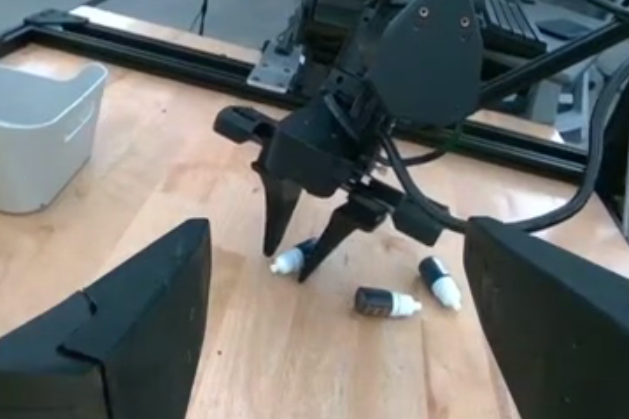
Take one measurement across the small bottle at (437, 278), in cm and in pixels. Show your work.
Actual size: about 4.4 cm
Edge pixels: (425, 260), (457, 308)
Size in pixels = sqrt((457 - 425)^2 + (308 - 260)^2) = 58 px
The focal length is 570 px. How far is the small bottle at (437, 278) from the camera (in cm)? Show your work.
Depth = focal length * actual size / size in pixels = 570 * 4.4 / 58 = 43.2 cm
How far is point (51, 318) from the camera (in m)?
0.068
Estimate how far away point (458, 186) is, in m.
0.614
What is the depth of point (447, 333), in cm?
41.6
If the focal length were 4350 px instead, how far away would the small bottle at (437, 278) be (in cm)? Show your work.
Depth = focal length * actual size / size in pixels = 4350 * 4.4 / 58 = 330.0 cm
